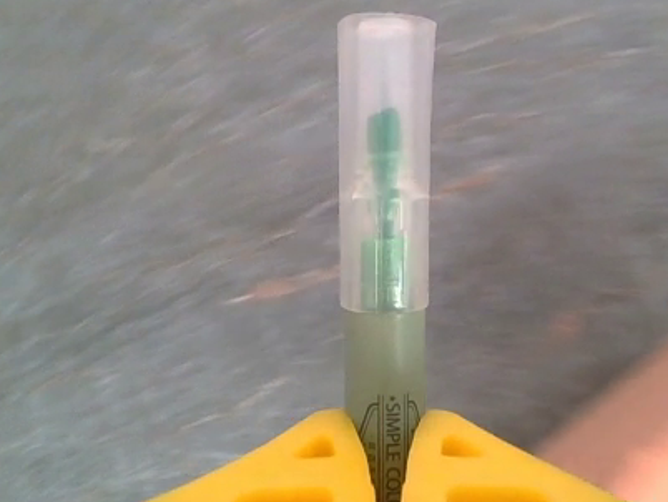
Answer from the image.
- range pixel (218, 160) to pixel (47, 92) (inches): 4.4
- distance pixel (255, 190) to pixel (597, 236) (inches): 8.2
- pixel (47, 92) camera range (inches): 15.5
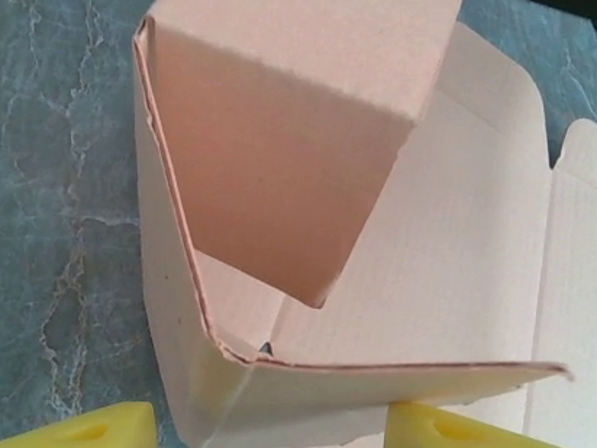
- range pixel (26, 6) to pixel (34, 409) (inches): 4.7
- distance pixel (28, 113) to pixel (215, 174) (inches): 3.9
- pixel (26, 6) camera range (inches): 6.7
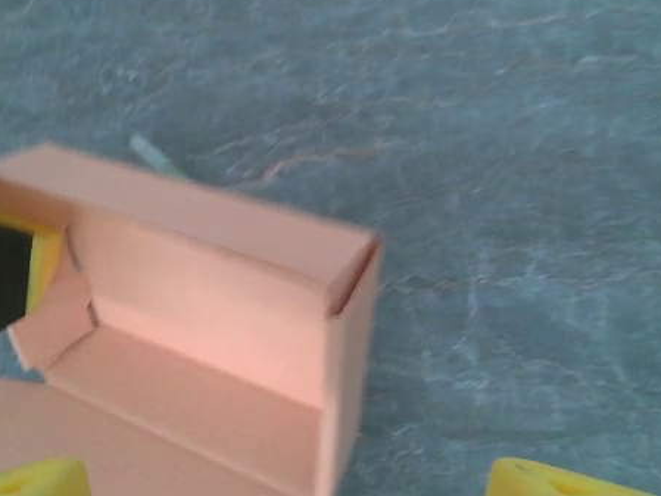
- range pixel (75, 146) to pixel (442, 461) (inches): 14.1
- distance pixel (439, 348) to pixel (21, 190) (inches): 9.3
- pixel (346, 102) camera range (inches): 16.4
